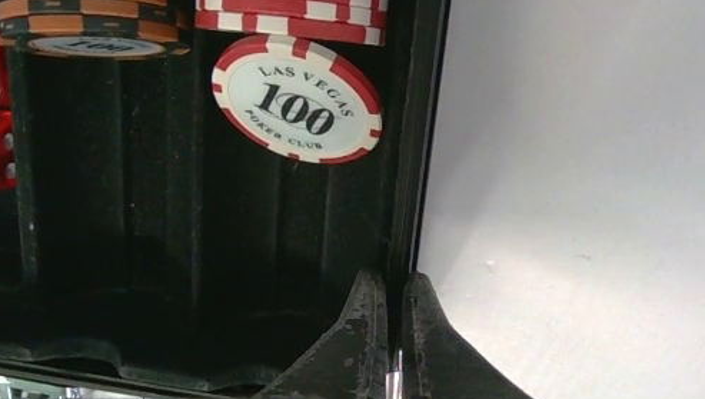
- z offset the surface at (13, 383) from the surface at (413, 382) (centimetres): 7.9
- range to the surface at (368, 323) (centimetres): 10.5
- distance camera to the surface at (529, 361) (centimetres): 17.5
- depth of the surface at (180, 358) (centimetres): 15.9
